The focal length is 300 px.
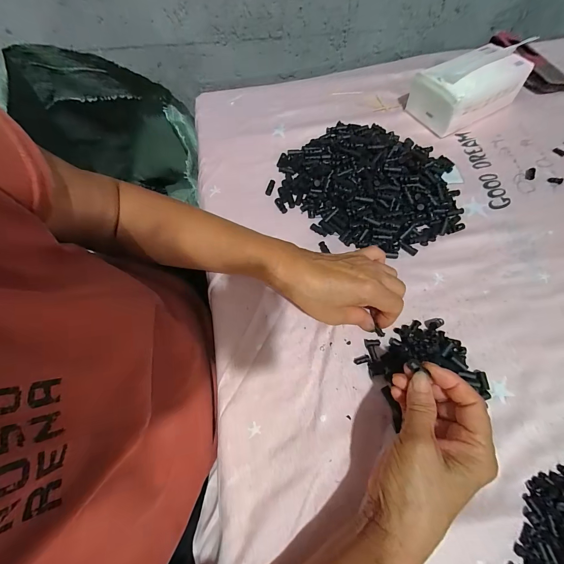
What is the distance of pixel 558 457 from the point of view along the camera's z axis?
28.2 cm

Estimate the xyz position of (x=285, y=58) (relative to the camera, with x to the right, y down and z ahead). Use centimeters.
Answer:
(0.8, -57.3, 76.0)

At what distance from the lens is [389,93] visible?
53.3 cm

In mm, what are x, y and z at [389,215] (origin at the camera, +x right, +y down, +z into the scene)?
(140, -86, 386)

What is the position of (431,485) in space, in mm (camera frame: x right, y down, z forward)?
(104, 142, 207)

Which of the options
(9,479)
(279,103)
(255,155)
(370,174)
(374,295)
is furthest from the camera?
(279,103)

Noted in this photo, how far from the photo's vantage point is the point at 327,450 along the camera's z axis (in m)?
0.290

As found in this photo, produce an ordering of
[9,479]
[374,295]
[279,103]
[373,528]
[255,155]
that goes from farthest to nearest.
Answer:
[279,103] → [255,155] → [374,295] → [373,528] → [9,479]

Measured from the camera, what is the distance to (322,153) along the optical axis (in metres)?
0.440

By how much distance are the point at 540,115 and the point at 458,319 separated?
1.401 ft

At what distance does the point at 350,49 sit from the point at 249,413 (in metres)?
0.892

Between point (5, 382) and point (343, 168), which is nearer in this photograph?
point (5, 382)

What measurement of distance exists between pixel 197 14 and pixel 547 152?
0.746 metres

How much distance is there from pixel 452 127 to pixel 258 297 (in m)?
0.408

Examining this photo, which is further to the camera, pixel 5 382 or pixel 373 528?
pixel 373 528

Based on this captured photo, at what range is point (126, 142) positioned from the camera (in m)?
0.672

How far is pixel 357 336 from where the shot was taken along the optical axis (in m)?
0.339

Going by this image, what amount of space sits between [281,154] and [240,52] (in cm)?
47.3

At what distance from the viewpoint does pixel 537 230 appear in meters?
0.396

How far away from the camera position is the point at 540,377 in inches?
12.38

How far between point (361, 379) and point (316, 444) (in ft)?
0.262

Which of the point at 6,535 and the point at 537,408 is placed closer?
the point at 6,535

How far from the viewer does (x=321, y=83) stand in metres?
0.541
